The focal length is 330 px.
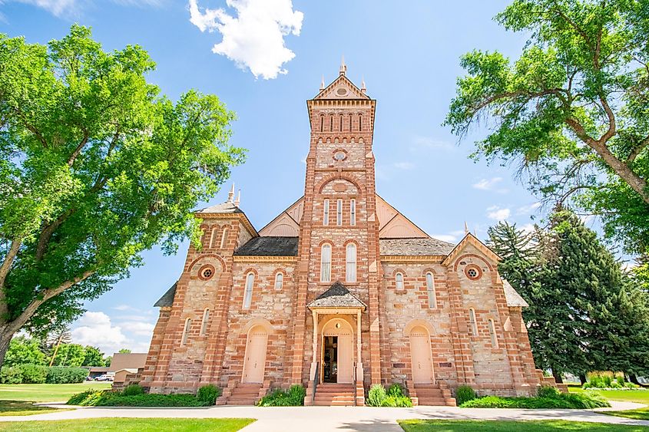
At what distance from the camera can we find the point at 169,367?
18.2 meters

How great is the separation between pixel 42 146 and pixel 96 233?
13.6ft

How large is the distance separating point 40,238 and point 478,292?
2266cm

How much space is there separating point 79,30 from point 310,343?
19027 mm

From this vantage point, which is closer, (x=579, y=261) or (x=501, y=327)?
(x=501, y=327)

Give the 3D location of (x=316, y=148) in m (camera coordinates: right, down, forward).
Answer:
(-0.56, -4.89, 23.56)

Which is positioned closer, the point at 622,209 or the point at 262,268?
the point at 622,209

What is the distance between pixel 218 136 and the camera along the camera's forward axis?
18.3m

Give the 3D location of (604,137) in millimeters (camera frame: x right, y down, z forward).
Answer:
(10762, -3016, 12547)

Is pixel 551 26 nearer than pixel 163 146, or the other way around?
pixel 551 26

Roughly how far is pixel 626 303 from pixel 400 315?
21.7 m

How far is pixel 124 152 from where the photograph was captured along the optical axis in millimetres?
15164

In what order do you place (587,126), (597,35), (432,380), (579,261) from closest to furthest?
(597,35), (587,126), (432,380), (579,261)

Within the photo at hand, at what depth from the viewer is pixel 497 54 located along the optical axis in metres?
14.0

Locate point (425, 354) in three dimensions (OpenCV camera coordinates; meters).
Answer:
(5.77, 7.92, 18.56)

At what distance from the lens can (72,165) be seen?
14.7 meters

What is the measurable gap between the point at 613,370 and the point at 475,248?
60.4 ft

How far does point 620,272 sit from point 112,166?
3956cm

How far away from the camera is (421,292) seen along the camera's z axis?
1959 cm

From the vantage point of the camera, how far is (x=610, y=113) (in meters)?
12.3

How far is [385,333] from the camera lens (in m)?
18.5

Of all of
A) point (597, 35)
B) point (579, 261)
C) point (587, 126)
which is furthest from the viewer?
point (579, 261)

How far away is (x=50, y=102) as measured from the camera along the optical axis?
516 inches
